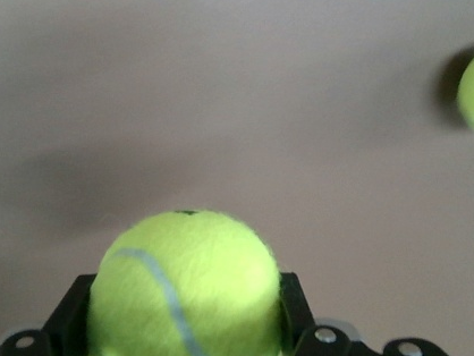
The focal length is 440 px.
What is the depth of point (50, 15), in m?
0.273
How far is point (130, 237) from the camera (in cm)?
13.2
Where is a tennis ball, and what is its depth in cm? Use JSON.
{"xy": [184, 319], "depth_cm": 11.5}
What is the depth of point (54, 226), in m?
0.320
